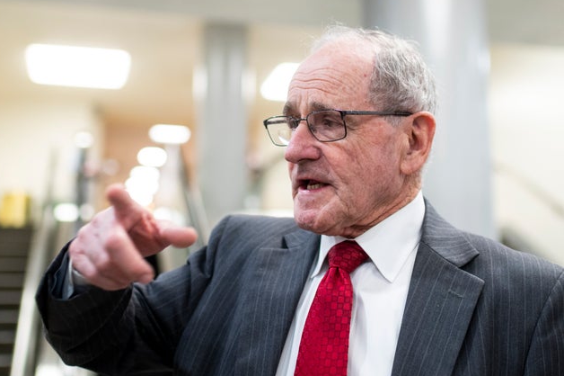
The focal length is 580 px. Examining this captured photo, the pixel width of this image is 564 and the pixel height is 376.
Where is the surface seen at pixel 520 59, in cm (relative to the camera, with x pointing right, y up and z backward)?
(424, 228, -1041)

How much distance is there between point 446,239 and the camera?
167 centimetres

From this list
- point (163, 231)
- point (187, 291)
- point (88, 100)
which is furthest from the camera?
point (88, 100)

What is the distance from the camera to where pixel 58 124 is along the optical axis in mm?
13545

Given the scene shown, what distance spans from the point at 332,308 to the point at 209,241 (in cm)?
50

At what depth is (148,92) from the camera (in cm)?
1277

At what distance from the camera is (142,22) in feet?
27.7

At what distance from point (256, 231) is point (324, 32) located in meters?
0.68

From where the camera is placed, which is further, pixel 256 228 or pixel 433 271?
pixel 256 228

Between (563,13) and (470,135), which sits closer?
(470,135)

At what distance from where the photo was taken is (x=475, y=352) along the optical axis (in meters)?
1.45

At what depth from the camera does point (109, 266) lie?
1154mm

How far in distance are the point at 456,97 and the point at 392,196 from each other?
88.7 inches

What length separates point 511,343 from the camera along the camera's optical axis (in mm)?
1465

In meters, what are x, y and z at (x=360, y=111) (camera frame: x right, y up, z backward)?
(0.22, 0.21, -1.61)

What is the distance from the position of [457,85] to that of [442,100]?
0.16 meters

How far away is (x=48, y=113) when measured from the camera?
13.5 meters

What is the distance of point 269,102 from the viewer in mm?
13758

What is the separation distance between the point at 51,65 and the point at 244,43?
436cm

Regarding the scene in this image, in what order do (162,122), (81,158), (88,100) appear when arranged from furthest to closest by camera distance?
1. (162,122)
2. (88,100)
3. (81,158)

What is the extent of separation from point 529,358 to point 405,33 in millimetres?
2700

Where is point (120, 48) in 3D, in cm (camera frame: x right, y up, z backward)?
(-270, 233, -965)

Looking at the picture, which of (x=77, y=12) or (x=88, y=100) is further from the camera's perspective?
(x=88, y=100)
